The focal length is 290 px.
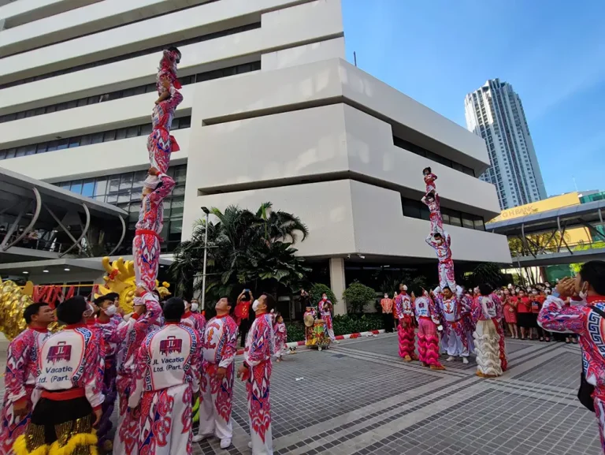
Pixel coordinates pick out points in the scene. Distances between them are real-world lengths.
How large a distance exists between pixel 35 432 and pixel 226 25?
2699 cm

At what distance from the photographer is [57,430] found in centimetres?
216

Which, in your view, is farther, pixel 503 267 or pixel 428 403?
pixel 503 267

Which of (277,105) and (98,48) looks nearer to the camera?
(277,105)

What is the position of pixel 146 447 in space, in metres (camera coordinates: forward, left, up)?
(2.37, 1.29, -1.82)

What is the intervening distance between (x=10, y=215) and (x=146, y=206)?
21776 mm

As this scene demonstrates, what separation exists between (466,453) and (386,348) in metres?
6.22

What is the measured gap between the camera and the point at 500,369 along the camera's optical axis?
569cm

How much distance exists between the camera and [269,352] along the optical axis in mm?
3348

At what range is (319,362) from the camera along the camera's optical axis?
753 centimetres

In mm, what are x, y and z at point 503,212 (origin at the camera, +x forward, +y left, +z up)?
(43438, -30571, 2273)

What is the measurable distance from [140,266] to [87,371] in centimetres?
119

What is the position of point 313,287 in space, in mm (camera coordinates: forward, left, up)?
(13102, -523, -2743)

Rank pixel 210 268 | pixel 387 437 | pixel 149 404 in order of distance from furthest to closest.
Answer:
pixel 210 268
pixel 387 437
pixel 149 404

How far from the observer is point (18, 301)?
4395mm

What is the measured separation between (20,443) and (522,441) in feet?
15.7

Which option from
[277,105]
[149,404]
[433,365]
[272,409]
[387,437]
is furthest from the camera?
[277,105]

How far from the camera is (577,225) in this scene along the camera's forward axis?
2441 centimetres

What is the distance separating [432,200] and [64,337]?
8.49m

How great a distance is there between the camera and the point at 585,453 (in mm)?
2922

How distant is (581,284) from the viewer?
2111 mm

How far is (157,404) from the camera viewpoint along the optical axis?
96.0 inches
